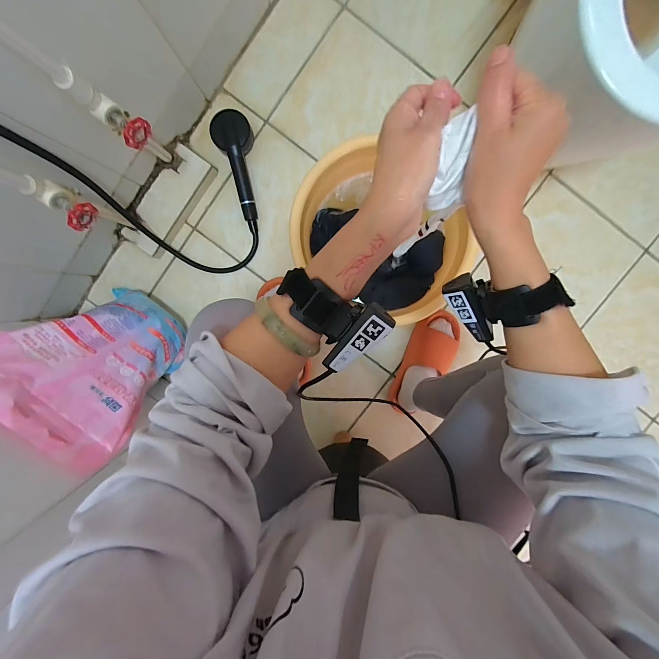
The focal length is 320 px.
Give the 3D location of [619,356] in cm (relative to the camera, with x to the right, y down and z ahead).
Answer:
(73.1, 6.6, 79.4)

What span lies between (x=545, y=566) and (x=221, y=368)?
0.293 meters

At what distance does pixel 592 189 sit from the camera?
75.9 cm

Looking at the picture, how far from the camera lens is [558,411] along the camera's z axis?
0.265 meters

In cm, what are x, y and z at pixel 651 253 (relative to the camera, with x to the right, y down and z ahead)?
(80.7, -19.1, 78.3)

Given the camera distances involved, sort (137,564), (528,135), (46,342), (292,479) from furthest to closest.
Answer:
(46,342) → (292,479) → (528,135) → (137,564)

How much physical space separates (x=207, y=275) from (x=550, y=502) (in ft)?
2.527

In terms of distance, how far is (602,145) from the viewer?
0.724 m

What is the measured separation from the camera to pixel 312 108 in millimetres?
719

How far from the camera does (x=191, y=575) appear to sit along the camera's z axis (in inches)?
6.54

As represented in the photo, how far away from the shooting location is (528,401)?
28.4cm

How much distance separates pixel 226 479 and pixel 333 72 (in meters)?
0.844

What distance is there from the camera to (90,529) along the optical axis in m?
0.177

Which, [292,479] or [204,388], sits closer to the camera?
[204,388]

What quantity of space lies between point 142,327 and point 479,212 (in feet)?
2.128

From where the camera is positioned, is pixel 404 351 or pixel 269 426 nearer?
pixel 269 426

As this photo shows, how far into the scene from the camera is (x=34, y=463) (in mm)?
452

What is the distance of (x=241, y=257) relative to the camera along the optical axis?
0.773 m

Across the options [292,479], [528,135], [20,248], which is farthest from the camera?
[20,248]

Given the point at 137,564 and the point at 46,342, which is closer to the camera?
the point at 137,564

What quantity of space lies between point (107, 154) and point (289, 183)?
36.6cm

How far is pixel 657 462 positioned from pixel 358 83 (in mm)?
825

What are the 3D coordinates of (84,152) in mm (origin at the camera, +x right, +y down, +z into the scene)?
(-435, -315, 555)
